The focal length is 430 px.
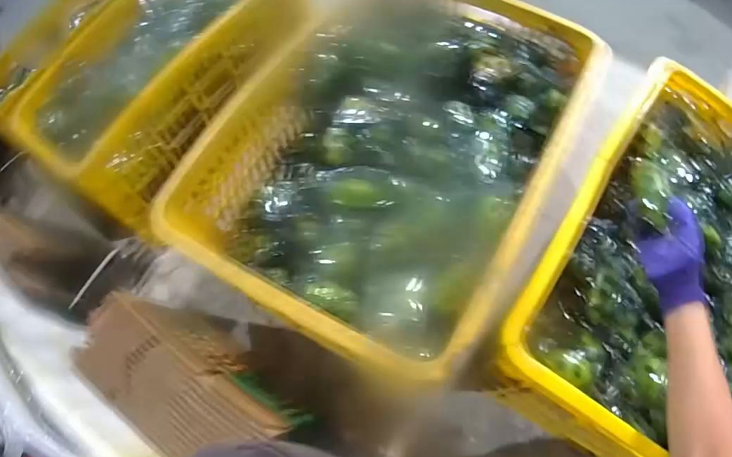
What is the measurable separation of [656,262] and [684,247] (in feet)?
0.136

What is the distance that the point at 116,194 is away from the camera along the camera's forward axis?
2.026 feet

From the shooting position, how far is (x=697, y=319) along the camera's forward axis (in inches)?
13.49

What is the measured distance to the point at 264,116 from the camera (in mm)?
634

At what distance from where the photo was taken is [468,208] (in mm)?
529

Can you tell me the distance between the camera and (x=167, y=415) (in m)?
0.449

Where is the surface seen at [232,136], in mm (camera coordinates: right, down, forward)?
(-190, -134, 585)

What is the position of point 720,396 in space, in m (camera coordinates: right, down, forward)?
(0.312, 0.138, 0.265)

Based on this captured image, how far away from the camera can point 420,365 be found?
38.7cm

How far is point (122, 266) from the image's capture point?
2.563ft

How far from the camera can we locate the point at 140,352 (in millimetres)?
483

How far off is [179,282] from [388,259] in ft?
1.535

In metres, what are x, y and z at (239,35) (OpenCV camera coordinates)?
(-0.243, -0.363, 0.724)

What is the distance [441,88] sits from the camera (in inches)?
26.16
